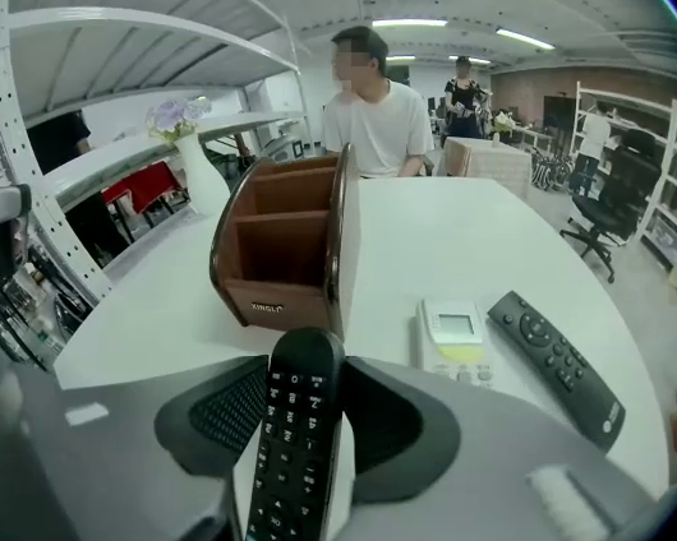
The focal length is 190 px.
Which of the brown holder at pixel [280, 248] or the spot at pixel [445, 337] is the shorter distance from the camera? Should be the spot at pixel [445, 337].
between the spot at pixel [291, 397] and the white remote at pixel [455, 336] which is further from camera That's the white remote at pixel [455, 336].
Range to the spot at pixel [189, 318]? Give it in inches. 7.3 inches from the camera.
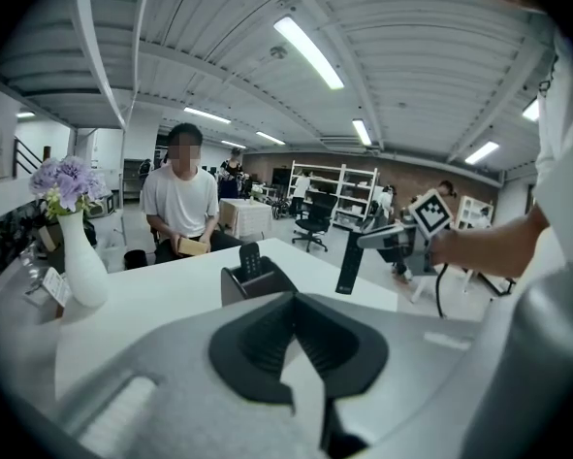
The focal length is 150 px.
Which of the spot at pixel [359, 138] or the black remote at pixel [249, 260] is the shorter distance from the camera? Should be the black remote at pixel [249, 260].
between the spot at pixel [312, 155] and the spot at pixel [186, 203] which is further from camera That's the spot at pixel [312, 155].
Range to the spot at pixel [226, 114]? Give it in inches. 134.3 inches from the camera.
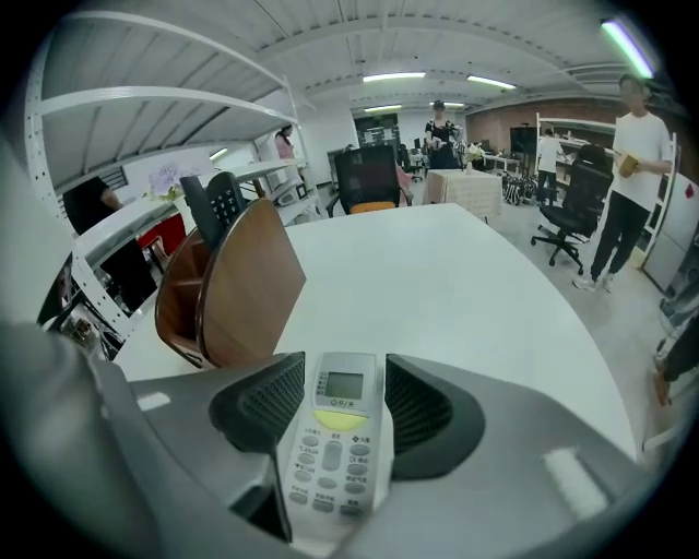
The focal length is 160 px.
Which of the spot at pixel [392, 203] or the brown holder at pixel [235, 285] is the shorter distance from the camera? Should be the brown holder at pixel [235, 285].
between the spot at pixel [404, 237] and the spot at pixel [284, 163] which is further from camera That's the spot at pixel [284, 163].
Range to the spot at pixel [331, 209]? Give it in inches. 42.0 inches from the camera.
